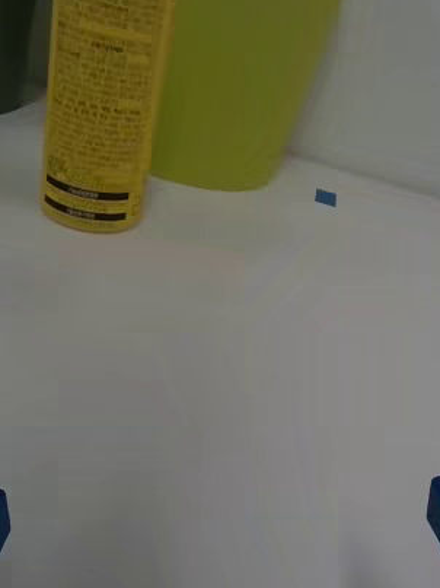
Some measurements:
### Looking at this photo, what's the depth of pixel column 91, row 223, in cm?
35.0 cm.

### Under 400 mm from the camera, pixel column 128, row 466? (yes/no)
Yes.

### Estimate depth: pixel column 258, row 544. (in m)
0.190 m.

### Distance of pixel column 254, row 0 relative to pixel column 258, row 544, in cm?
34.9 cm.

